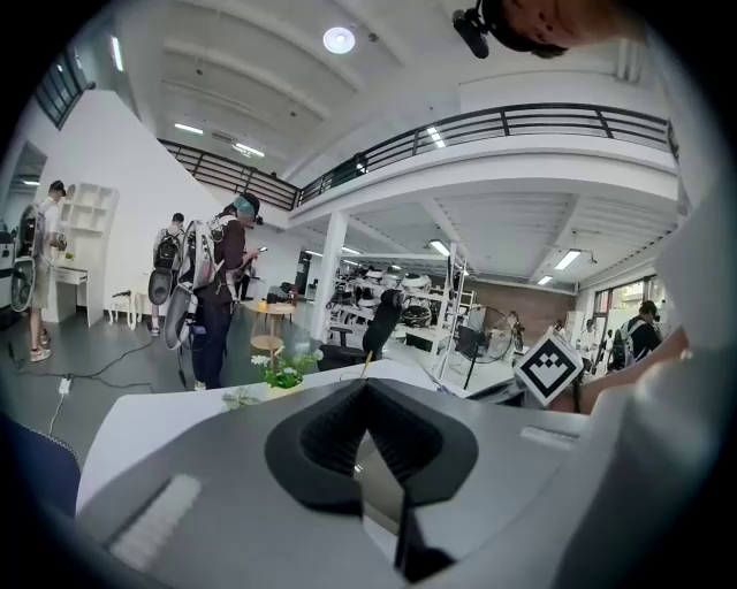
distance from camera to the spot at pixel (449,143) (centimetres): 198
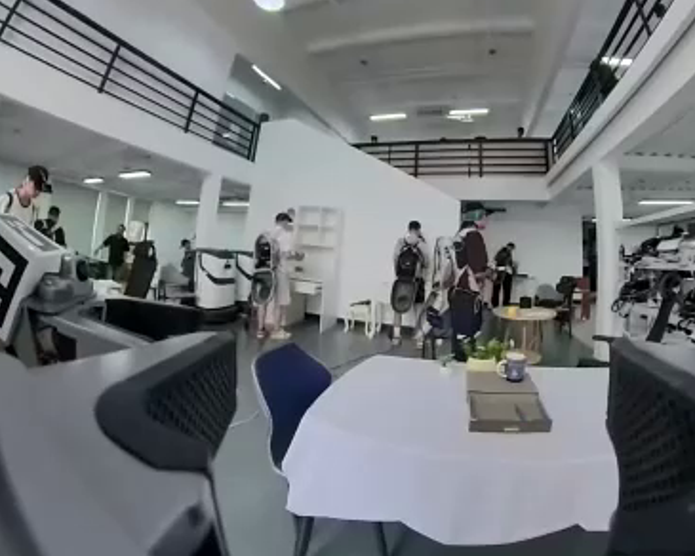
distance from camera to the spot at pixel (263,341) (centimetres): 392
